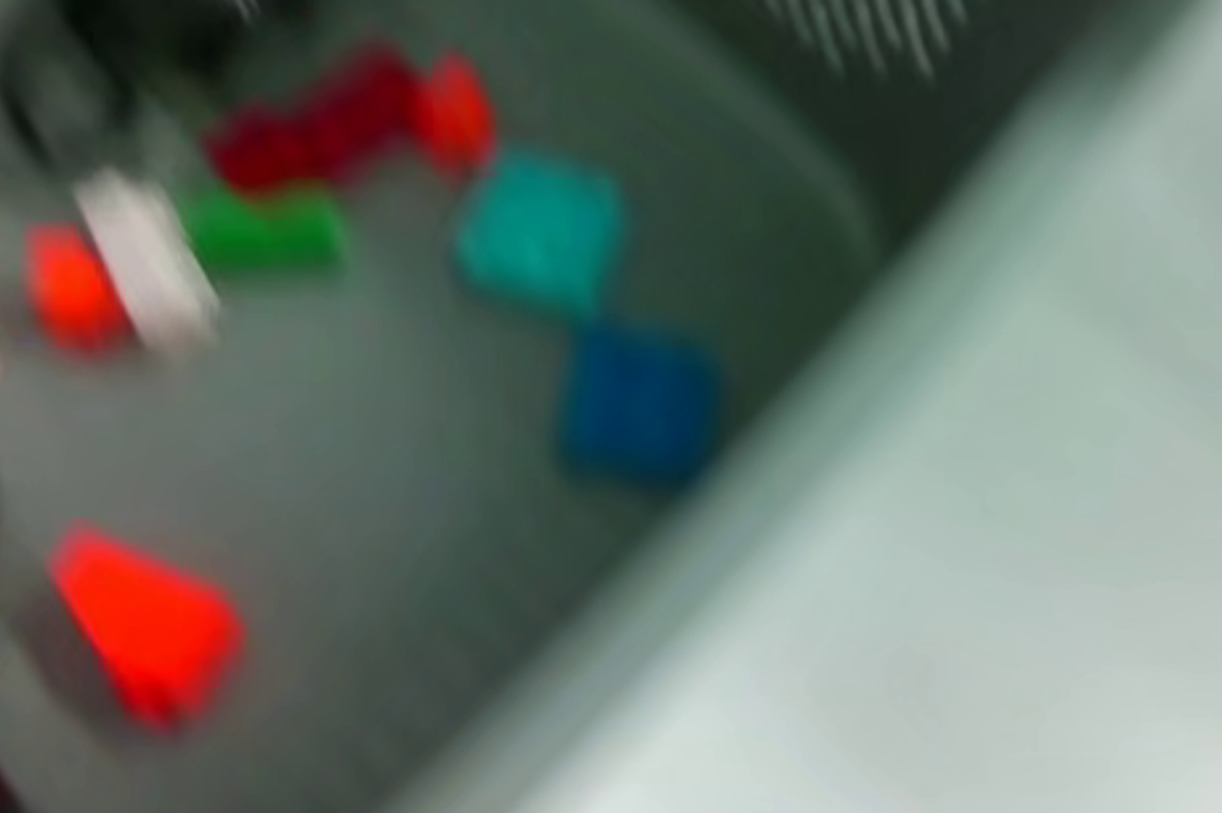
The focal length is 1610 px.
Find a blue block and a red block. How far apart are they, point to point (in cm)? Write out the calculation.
Blue block: at (540, 240), depth ~ 36.1 cm
Red block: at (163, 631), depth ~ 31.1 cm
Gap across the image ~ 10.1 cm
Depth gap = 36.1 - 31.1 = 5.0 cm
Straight-line distance = sqrt(gap across the image**2 + depth gap**2) = sqrt(10.1**2 + 5.0**2) = 11.3 cm
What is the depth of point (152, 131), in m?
0.354
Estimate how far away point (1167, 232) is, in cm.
41.2
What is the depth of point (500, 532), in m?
0.335
